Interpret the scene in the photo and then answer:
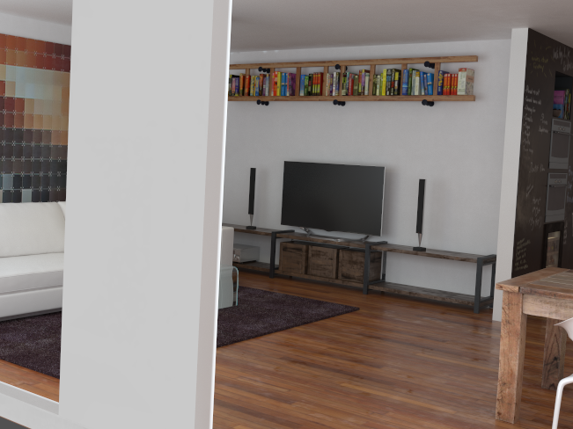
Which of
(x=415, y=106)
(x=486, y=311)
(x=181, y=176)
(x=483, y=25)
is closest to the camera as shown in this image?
(x=181, y=176)

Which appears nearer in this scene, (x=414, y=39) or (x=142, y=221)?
(x=142, y=221)

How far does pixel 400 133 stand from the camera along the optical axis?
7.91 meters

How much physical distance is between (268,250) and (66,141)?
2601 millimetres

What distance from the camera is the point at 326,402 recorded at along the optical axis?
14.3 feet

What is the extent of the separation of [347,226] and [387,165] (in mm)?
747

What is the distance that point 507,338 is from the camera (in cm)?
419

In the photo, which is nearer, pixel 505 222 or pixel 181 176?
pixel 181 176

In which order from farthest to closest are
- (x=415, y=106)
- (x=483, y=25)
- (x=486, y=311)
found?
1. (x=415, y=106)
2. (x=486, y=311)
3. (x=483, y=25)

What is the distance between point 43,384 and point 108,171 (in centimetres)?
175

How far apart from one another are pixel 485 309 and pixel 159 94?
16.9 ft

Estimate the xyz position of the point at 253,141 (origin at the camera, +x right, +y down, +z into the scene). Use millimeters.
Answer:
(-387, -849, 8991)

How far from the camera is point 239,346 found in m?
5.45

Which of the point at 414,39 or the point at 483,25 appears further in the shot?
the point at 414,39

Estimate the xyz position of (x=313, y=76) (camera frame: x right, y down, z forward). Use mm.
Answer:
(289, -1474, 8287)

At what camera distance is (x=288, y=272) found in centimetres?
835

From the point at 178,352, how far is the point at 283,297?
4311 millimetres

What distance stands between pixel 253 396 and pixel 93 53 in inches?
84.4

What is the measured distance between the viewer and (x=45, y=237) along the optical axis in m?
6.51

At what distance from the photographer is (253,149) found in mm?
8984

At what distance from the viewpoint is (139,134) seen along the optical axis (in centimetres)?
306

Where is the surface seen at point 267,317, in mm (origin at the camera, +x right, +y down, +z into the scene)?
(-158, 837, 6341)

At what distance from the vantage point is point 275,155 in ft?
28.9
